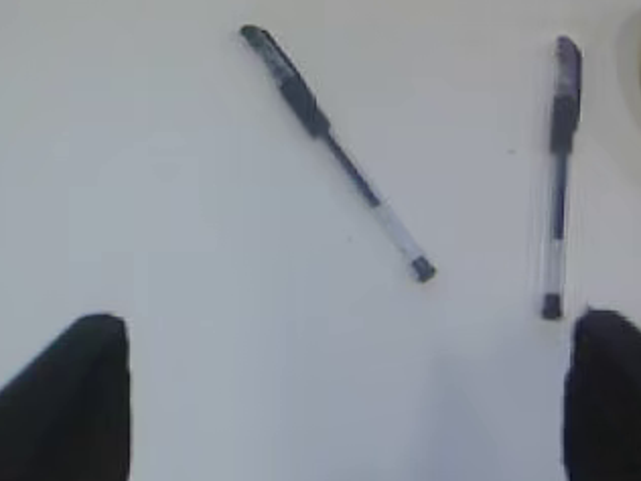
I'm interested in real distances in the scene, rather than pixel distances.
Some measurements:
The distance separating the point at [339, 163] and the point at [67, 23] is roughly 148 mm.
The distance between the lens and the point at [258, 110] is 459 mm.
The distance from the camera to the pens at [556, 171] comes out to 461 mm.
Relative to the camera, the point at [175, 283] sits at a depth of 415 mm.
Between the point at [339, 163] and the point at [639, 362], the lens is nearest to the point at [639, 362].
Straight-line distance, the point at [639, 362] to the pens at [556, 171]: 366 mm.
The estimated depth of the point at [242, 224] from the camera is 430 mm.
